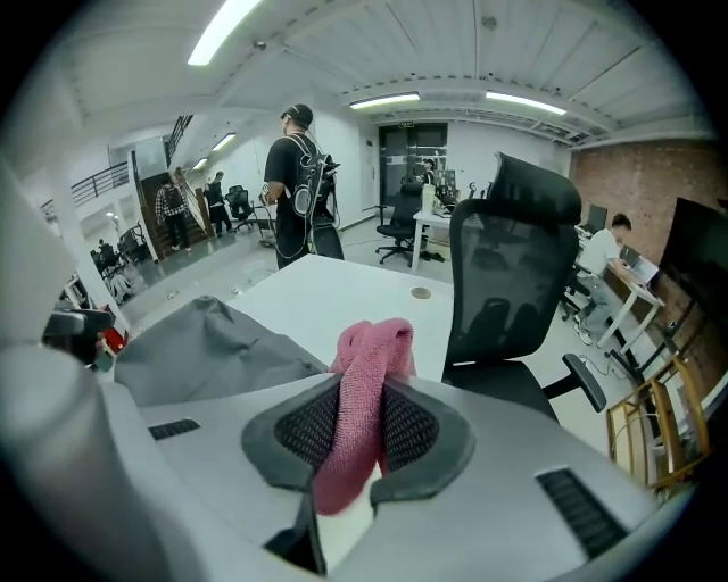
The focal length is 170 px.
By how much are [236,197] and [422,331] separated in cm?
457.9

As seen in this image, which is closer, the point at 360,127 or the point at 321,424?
the point at 321,424

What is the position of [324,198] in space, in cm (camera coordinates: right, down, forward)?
(-24.7, -62.7, 112.0)

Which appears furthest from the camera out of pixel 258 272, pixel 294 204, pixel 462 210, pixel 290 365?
pixel 258 272

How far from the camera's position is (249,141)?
2940 millimetres

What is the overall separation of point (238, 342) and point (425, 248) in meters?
2.76

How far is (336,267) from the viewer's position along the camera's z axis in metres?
0.64

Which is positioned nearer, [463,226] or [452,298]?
[463,226]

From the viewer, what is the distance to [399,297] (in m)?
0.47

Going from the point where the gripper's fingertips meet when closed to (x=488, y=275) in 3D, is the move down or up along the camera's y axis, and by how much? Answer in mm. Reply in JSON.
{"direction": "up", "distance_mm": 85}

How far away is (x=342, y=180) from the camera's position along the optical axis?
3335mm

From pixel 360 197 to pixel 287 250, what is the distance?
3.57m

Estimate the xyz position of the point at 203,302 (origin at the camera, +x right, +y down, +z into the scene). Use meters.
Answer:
(-0.348, 0.035, 0.303)

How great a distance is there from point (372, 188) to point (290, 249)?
4240 millimetres

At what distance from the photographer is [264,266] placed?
80.24 inches

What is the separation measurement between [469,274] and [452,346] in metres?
0.25

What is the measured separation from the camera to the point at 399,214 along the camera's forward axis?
7.943ft

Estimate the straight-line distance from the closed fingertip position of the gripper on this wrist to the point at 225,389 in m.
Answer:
0.17

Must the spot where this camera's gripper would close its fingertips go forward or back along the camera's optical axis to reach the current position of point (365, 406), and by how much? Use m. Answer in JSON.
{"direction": "back", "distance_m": 0.030}

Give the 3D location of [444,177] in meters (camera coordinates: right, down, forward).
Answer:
(0.721, -0.939, 1.242)

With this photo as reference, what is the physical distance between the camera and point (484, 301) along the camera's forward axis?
44.0cm

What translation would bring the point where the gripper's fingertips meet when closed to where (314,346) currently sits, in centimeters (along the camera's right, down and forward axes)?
(-8.9, 7.2, 24.0)

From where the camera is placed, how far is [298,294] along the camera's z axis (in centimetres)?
50.1

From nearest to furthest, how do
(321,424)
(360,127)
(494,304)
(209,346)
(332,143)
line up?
(321,424), (209,346), (494,304), (332,143), (360,127)

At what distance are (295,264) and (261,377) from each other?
0.56 metres

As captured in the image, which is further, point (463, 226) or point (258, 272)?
point (258, 272)

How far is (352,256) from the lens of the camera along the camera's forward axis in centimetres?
265.0
